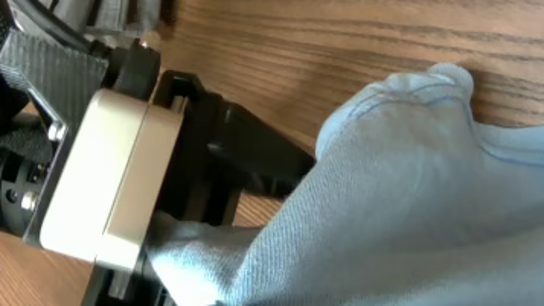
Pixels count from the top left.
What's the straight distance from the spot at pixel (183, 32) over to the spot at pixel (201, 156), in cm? 21.5
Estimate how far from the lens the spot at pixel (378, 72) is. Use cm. 28.7
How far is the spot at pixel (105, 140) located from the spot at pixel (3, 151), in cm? 8.6
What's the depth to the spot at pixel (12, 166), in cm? 18.8
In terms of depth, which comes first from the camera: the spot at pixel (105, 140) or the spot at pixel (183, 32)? spot at pixel (105, 140)
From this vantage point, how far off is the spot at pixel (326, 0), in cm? 30.0
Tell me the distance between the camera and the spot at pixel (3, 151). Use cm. 18.9
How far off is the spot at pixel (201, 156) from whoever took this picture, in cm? 17.6
